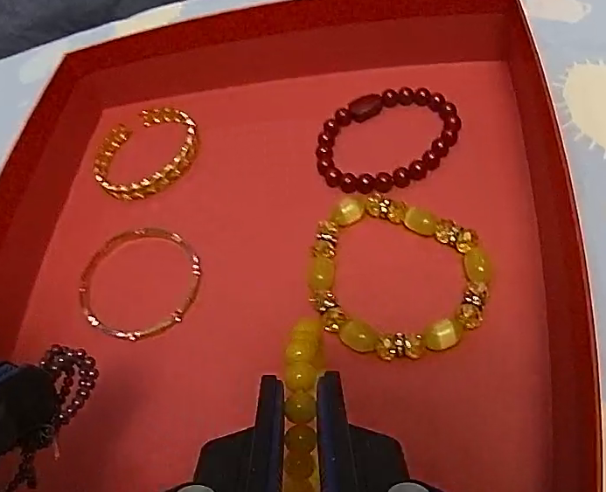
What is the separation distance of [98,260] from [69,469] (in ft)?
0.33

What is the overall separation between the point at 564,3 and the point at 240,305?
24.4 centimetres

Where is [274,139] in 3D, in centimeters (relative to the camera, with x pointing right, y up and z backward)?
(-1.4, 5.1, -25.8)

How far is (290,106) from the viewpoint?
26.6cm

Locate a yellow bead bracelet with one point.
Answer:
(299, 372)

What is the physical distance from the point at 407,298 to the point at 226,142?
0.12 meters

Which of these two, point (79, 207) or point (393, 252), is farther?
point (79, 207)

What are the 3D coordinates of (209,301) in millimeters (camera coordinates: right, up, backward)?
(-38, -23, -220)

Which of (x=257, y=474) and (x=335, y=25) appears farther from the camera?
(x=335, y=25)

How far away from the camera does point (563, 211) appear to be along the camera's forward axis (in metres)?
0.15

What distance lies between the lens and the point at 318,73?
27.2 centimetres

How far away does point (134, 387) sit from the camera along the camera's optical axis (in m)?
0.21

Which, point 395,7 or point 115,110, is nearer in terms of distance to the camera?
point 395,7

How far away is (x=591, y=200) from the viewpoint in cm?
19.7

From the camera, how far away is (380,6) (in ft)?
0.77

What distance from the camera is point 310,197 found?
234mm

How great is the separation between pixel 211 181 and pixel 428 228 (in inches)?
4.22

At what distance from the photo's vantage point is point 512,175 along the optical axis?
0.21 m

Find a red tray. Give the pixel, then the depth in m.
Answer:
[560, 240], 0.161 m
